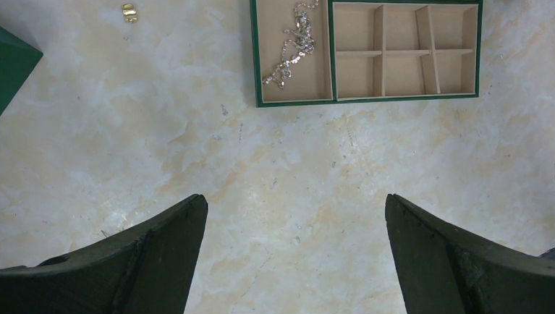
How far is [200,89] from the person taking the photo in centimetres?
28.0

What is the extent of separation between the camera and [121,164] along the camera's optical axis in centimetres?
28.0

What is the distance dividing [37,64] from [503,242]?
501 millimetres

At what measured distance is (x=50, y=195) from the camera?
0.28 metres

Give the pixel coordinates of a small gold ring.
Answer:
(129,12)

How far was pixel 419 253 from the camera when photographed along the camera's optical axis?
0.342 feet

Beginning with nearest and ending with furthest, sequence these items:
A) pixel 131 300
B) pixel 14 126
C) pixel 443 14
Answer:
pixel 131 300, pixel 14 126, pixel 443 14

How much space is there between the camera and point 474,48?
0.29 metres

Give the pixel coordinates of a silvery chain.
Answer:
[295, 42]

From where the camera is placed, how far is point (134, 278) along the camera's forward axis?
0.09 metres

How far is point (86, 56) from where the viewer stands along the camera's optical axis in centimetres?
26.4

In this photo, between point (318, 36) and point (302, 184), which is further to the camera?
point (302, 184)

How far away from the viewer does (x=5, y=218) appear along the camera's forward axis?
0.897 feet

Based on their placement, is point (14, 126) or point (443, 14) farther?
point (443, 14)

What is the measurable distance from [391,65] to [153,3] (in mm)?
217

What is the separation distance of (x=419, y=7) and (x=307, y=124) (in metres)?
0.15

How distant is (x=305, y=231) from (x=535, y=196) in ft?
0.92

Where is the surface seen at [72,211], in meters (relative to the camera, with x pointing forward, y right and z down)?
(0.280, -0.178, 0.048)

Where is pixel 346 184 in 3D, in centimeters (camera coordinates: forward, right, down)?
(31.2, 7.0, 2.7)
